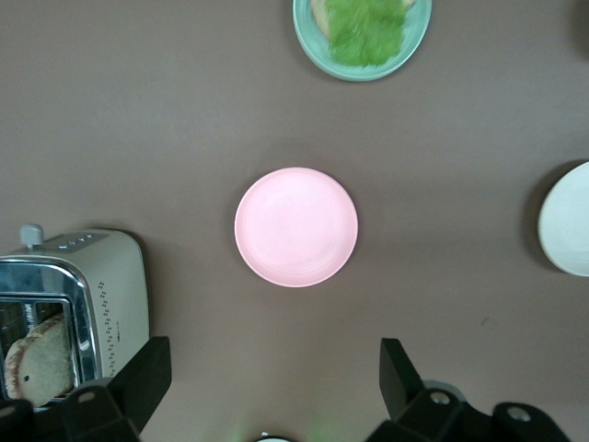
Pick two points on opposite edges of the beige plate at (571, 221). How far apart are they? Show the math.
Physical size ≈ 15.3 cm
Edge pixels: (563, 176), (563, 271)
Size in pixels = 271 − 176 = 95 px
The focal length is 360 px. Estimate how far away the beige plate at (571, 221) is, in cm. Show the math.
Distance = focal length × physical size / size in pixels = 360 × 15.3 / 95 = 58.0 cm
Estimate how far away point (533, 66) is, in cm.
54.9
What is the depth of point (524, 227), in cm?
60.2
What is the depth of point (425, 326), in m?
0.642
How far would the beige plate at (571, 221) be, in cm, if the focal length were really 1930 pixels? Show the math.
Distance = focal length × physical size / size in pixels = 1930 × 15.3 / 95 = 310.8 cm
